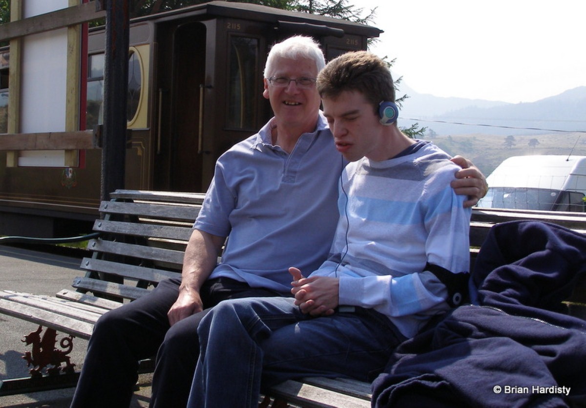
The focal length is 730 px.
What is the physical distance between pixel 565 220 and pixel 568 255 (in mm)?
370

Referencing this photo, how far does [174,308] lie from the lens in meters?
2.82

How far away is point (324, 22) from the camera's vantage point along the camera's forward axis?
9172 millimetres

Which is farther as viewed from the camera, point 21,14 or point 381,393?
point 21,14

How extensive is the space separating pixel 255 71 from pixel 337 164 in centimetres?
607

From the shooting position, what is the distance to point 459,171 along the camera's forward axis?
8.03 ft

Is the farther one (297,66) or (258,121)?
(258,121)

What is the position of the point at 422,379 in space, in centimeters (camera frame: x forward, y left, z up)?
(194, -34, -47)

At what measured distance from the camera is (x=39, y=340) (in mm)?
4137

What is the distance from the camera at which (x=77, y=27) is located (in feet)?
16.9

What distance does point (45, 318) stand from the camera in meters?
3.65

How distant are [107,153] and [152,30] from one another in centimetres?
468

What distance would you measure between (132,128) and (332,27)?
9.63ft

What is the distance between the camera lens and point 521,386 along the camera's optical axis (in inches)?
70.4

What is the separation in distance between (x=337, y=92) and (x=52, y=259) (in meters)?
8.57

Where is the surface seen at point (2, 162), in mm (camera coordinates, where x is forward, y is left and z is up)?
(12570, 5035, 723)

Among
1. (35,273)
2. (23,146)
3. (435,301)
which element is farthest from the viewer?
(35,273)

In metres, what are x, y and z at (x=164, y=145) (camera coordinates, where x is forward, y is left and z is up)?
(9.52, 1.69, 0.76)

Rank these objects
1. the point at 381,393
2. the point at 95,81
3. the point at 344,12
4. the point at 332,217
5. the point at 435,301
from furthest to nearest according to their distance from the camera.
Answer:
the point at 344,12 → the point at 95,81 → the point at 332,217 → the point at 435,301 → the point at 381,393

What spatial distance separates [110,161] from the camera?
494cm

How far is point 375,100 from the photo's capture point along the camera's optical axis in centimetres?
257

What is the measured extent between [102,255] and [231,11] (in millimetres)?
4807

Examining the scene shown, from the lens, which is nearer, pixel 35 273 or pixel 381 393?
pixel 381 393
